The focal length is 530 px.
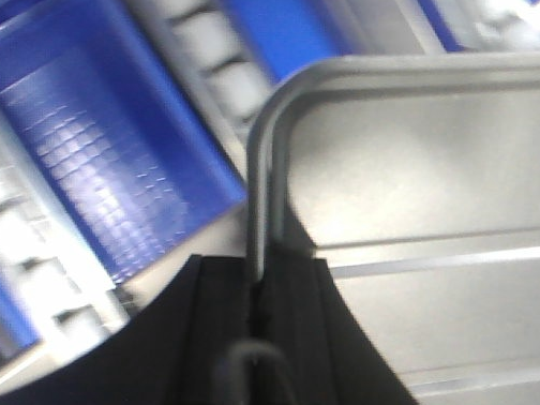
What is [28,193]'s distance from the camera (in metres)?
0.274

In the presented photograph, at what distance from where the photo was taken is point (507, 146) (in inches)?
5.72

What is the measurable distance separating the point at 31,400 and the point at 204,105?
26.0cm

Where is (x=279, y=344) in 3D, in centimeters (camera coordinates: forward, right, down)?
(8.9, 0.1, 2.3)

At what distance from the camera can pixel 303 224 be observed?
0.136 meters

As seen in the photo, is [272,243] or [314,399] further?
[272,243]

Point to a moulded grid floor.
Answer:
(98,150)

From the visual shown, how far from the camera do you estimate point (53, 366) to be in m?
0.272

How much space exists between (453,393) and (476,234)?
0.180 ft

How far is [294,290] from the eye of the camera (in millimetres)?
104

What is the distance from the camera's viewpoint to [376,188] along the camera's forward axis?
142 millimetres

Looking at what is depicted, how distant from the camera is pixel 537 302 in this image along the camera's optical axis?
0.170 m

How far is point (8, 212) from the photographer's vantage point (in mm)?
294

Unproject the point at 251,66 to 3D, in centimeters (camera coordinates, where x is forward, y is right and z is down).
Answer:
(30.7, -1.1, -8.0)

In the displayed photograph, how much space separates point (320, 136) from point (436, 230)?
47 millimetres

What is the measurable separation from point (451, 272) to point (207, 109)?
19.2 centimetres

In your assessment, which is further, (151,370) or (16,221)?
(16,221)

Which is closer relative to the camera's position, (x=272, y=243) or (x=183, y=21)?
(x=272, y=243)
